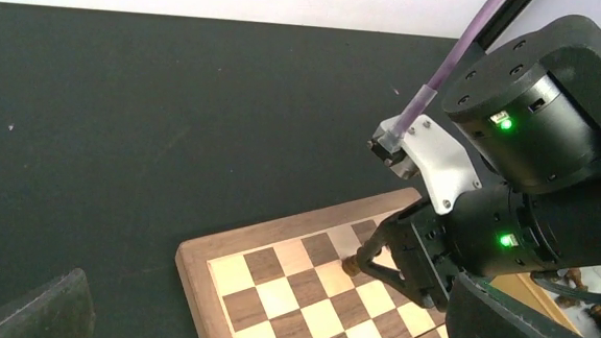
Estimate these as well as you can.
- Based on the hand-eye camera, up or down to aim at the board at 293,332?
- Down
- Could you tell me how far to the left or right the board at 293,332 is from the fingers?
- 0.7 inches right
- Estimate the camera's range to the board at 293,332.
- 13.1 inches
